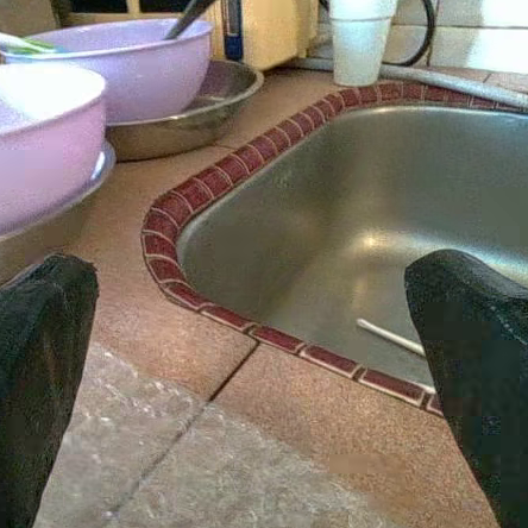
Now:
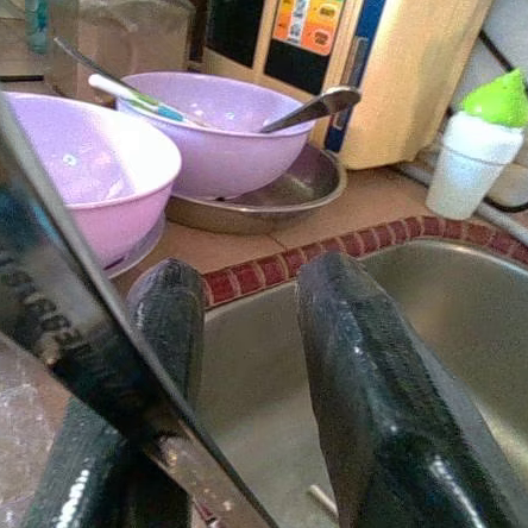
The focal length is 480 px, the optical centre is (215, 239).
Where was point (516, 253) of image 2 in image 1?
[428, 95]
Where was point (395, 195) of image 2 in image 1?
[306, 85]
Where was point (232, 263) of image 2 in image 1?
[194, 172]
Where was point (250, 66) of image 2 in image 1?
[125, 9]
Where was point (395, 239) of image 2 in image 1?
[324, 117]
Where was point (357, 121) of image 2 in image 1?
[248, 24]
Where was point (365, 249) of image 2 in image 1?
[304, 131]
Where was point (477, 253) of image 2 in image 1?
[396, 108]
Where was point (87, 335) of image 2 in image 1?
on the gripper
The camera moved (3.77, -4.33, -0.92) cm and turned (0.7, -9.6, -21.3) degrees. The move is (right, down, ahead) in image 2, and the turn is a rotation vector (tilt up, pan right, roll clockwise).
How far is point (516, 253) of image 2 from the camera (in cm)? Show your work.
Same point in image 1: (428, 95)
Lens distortion: small
Corrected for the turn = (428, 95) rotated by (-0.7, 9.6, 21.3) degrees = (573, 198)
Parallax in x = 573 - 516 = 57 px
Pixels from centre = 573 - 215 = 358 px
Depth = (focal length * move right - pixels from centre * move ahead) / parallax = (480 * 3.77 - 358 * (-0.92)) / 57 = (1809.6 - (-329.36)) / 57 = 2138.96 / 57 = 37.5 cm
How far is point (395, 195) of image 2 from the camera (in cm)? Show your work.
Same point in image 1: (306, 85)
Lens distortion: small
Corrected for the turn = (306, 85) rotated by (-0.7, 9.6, 21.3) degrees = (443, 144)
Parallax in y = 144 - 195 = -51 px
Pixels from centre = 144 - 239 = -95 px
Depth = (focal length * move down - pixels from centre * move ahead) / parallax = (480 * (-4.33) - (-95) * (-0.92)) / (-51) = (-2078.4 - 87.4) / (-51) = -2165.8 / (-51) = 42.5 cm
